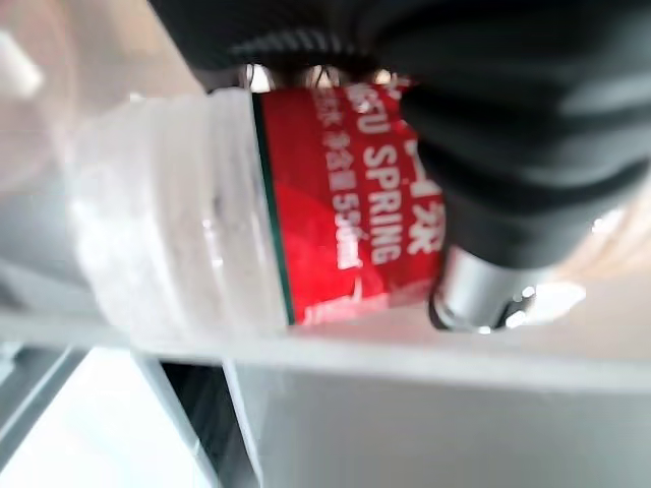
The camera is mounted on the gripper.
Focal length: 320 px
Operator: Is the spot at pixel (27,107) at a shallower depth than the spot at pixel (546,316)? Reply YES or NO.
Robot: NO
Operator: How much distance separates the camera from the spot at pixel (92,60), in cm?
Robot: 19
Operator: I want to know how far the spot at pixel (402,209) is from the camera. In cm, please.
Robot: 7
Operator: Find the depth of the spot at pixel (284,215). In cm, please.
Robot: 7
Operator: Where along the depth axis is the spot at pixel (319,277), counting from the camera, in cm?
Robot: 7
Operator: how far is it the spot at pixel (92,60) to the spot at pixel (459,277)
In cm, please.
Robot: 25
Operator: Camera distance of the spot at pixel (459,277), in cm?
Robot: 7
